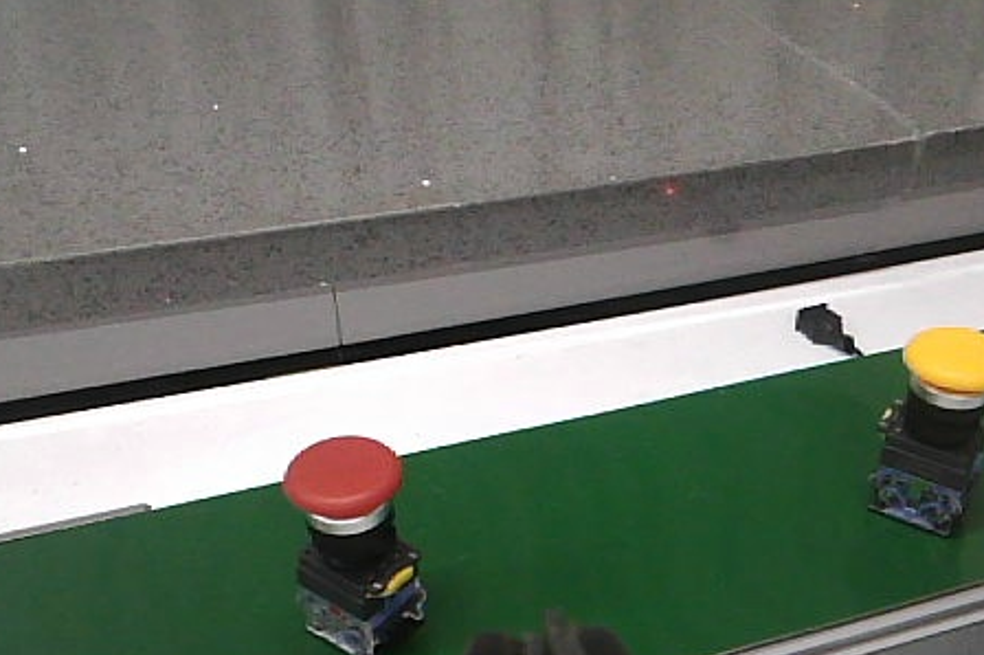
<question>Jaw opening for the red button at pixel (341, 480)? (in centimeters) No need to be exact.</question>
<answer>4 cm.</answer>
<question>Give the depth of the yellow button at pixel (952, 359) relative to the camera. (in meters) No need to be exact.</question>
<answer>0.40 m.</answer>
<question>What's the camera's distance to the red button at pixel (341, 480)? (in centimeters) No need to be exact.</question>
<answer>35 cm.</answer>
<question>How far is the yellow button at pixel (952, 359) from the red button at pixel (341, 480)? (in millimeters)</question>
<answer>225 mm.</answer>
